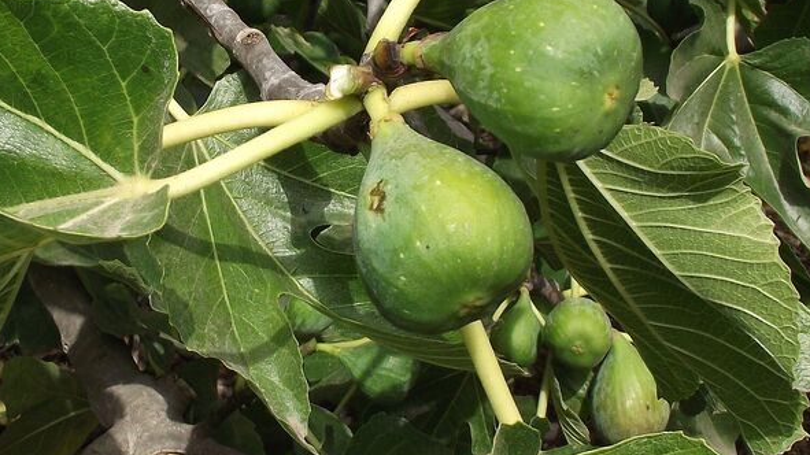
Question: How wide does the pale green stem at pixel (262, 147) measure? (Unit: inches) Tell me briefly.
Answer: 0.2 inches, roughly.

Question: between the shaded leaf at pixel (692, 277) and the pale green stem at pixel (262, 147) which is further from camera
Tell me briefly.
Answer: The shaded leaf is further.

